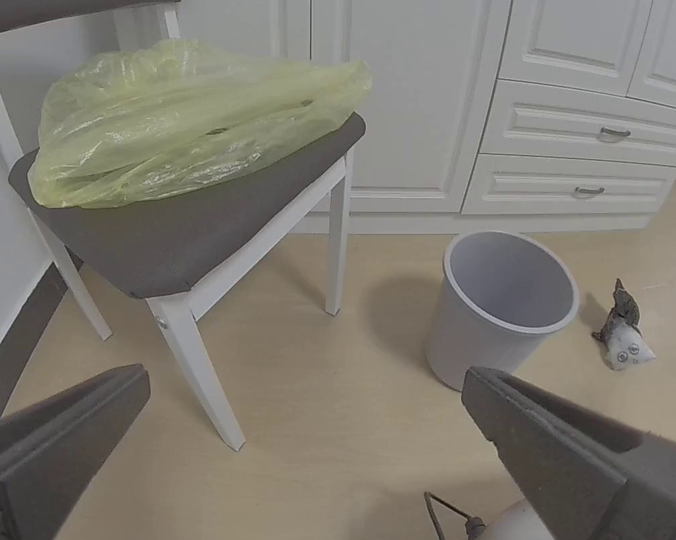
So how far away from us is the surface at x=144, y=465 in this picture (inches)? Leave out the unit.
20.0
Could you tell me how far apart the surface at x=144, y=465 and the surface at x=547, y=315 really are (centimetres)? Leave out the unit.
72.4
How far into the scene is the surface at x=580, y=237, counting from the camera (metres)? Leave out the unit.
0.986
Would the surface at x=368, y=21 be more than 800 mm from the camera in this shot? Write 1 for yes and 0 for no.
0
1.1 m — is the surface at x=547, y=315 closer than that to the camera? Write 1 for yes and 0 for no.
1
